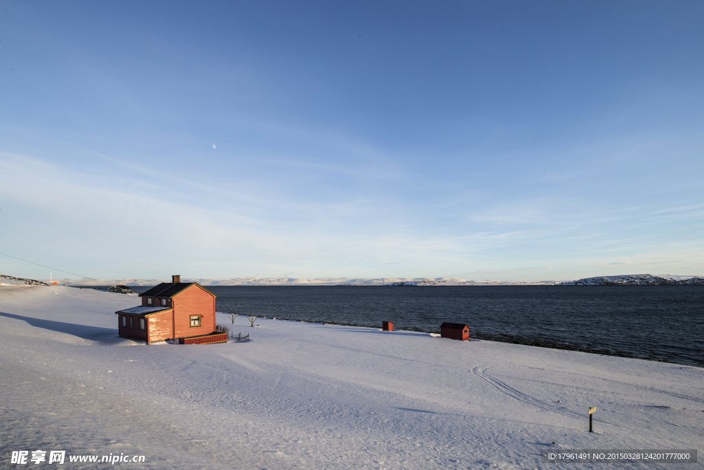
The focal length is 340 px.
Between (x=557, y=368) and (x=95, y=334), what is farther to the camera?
(x=95, y=334)

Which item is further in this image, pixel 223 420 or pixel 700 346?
pixel 700 346

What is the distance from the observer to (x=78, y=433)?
38.5 feet

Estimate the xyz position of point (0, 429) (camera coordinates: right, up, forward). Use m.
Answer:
(-11.58, -6.40, 11.08)

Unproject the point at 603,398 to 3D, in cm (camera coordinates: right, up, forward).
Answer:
(1523, -991, 2039)

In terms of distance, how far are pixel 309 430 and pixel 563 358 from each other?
28.1 m

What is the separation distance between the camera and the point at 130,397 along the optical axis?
687 inches

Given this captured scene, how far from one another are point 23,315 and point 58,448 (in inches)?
2242

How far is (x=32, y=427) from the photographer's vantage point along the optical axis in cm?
1166

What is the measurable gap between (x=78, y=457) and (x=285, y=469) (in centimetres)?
597

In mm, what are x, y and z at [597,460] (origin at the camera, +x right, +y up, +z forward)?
(9348, -8601, 12836)

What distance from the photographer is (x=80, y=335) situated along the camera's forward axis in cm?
3619

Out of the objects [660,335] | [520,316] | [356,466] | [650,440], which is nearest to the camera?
[356,466]

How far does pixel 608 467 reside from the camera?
487 inches

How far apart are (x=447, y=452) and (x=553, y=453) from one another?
423 cm

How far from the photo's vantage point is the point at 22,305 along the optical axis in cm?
6512

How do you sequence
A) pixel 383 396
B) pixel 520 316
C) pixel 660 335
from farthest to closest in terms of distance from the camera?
pixel 520 316 → pixel 660 335 → pixel 383 396

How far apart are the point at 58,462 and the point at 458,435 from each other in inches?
547

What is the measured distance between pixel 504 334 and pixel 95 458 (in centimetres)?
4986

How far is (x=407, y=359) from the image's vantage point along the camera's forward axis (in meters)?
30.1

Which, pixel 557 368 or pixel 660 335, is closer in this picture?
pixel 557 368

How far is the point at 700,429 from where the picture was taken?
1636 cm

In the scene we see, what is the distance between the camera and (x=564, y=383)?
76.7 feet
